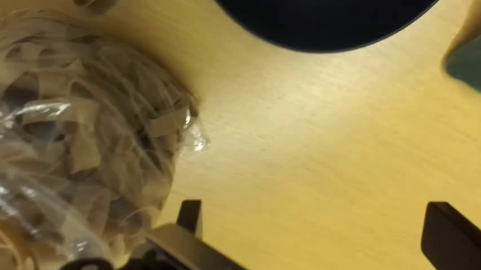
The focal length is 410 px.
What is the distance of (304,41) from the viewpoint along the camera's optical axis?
0.282 meters

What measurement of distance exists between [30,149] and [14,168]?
1.2 centimetres

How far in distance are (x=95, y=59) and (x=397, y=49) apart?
230 mm

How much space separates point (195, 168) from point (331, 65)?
16.1 cm

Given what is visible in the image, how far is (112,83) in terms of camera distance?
264 millimetres

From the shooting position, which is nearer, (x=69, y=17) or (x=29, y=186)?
(x=29, y=186)

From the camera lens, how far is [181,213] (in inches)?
5.56

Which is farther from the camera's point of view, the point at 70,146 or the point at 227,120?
the point at 227,120

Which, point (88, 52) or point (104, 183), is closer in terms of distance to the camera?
point (104, 183)

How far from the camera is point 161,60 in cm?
35.5

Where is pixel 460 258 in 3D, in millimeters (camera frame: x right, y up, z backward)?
(73, -41, -136)

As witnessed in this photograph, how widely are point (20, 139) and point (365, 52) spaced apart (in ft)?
0.853

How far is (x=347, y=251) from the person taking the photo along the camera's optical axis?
449 mm

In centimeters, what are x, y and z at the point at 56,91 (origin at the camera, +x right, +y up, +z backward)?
(-9.8, 2.3, -22.3)

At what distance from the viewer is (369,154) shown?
388 mm

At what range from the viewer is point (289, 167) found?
0.400m

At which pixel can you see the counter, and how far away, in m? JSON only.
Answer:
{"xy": [313, 149], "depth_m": 0.389}

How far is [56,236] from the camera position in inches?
7.75
